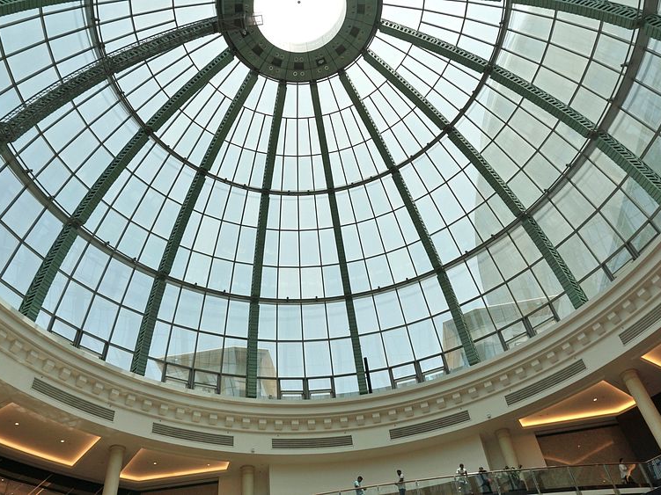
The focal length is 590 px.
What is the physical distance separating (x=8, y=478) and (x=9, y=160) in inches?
485

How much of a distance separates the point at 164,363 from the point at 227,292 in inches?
178

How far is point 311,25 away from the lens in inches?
1027

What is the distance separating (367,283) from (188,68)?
42.2 ft

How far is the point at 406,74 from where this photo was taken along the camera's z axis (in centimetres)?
2617

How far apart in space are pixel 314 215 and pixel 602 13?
576 inches

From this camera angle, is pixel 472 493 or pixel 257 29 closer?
pixel 472 493

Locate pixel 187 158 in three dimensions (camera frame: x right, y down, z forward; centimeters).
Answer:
(-644, -399, 2601)

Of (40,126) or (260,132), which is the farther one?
(260,132)

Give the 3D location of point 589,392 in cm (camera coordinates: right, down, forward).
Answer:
(1017, 572, 2352)

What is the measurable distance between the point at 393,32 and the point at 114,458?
20.4 m

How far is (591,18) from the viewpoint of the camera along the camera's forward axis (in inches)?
800

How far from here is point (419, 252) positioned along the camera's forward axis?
2810 centimetres

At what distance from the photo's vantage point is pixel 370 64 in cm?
2568

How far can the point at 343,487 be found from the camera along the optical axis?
982 inches

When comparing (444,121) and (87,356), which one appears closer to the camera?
(87,356)

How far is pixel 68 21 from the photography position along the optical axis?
68.3ft

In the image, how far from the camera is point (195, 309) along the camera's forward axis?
26942 millimetres

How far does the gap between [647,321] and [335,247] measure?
13.6 m

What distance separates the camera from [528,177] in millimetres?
25706

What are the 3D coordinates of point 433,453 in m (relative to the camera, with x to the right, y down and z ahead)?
(4.37, 8.78, 25.17)
